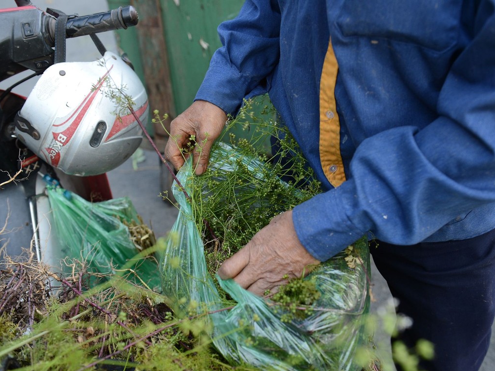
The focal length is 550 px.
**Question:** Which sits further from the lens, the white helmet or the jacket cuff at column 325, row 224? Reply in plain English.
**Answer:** In terms of distance to the camera, between the jacket cuff at column 325, row 224 and the white helmet the larger belongs to the white helmet.

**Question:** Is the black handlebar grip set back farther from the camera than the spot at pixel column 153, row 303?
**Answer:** Yes.

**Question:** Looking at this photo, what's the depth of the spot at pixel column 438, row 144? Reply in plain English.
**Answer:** From where the picture was taken, the spot at pixel column 438, row 144 is about 75.4 centimeters away.

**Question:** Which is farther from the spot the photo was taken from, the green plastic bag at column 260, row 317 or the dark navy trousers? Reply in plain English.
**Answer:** Of the green plastic bag at column 260, row 317 and the dark navy trousers, the one sitting further away is the dark navy trousers.

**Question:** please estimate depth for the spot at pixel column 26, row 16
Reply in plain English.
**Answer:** In camera coordinates, the spot at pixel column 26, row 16 has a depth of 100.5 centimeters.

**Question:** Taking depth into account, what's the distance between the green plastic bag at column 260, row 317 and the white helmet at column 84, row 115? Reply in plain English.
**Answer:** distance from the green plastic bag at column 260, row 317 to the white helmet at column 84, row 115 is roughly 51.7 centimeters

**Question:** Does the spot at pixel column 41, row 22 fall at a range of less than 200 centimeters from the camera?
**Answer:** Yes.

